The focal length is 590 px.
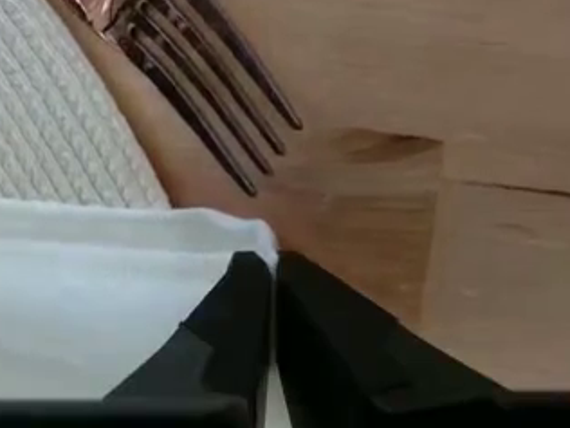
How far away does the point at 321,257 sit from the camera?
11.8 centimetres

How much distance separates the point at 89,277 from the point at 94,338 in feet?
0.053

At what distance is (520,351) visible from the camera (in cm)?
10.9

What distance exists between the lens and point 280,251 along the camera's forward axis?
0.121m

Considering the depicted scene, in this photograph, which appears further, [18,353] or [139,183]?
[18,353]

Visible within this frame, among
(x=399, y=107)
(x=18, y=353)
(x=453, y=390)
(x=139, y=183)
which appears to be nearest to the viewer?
(x=453, y=390)

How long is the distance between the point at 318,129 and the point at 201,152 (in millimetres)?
26

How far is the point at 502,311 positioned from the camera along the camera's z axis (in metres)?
0.108

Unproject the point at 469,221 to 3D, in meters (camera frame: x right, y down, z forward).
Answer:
(0.031, 0.001, 0.104)

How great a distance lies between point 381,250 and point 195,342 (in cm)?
5.2

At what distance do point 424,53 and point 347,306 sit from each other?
43 mm

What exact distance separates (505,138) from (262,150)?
1.71 inches

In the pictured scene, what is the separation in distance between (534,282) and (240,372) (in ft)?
0.202

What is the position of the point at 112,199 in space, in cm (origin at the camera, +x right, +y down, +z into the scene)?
(-3.8, -0.3, 12.8)

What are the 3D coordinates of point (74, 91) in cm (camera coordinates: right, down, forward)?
(-4.6, -2.6, 12.2)

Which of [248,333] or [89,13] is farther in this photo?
[89,13]

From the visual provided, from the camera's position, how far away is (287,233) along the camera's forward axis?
11.9cm

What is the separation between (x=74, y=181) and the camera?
0.131 meters

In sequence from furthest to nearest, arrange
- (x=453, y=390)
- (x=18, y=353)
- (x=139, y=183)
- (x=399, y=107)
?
(x=18, y=353) → (x=139, y=183) → (x=399, y=107) → (x=453, y=390)

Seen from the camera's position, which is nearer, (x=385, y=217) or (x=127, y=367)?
(x=385, y=217)

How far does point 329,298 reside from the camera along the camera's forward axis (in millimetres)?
85

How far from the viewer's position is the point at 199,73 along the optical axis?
0.113 meters

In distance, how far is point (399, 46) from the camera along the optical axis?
0.320ft
